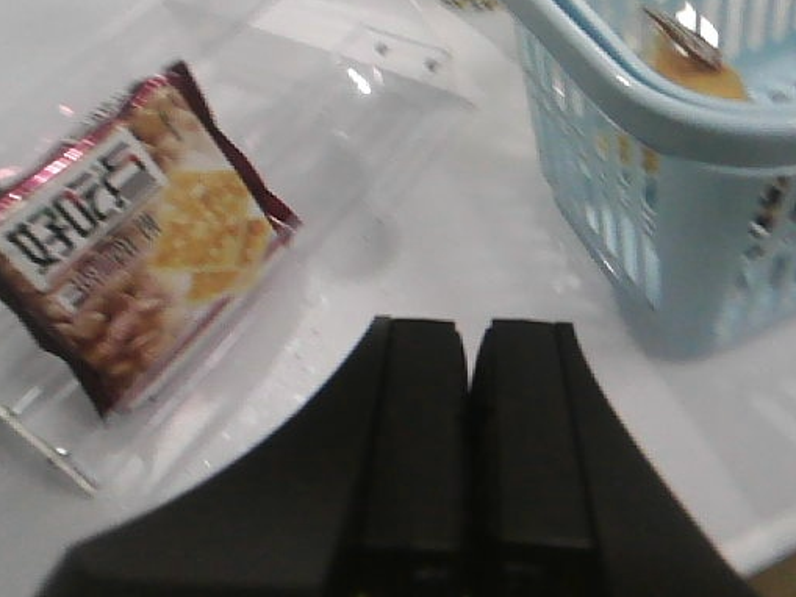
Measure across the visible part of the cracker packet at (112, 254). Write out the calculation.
Actual size ≈ 13.7 cm
Edge pixels: (22, 321), (246, 158)
Size in pixels = √((246 − 22)² + (321 − 158)²) = 277 px
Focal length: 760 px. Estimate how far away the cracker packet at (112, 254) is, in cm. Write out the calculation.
Distance from the camera = focal length × actual size / size in pixels = 760 × 13.7 / 277 = 37.6 cm
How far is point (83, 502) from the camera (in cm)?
37.8
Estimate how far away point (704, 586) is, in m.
0.065
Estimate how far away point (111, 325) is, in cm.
38.0
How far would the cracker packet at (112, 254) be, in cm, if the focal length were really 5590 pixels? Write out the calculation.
Distance from the camera = focal length × actual size / size in pixels = 5590 × 13.7 / 277 = 276.5 cm
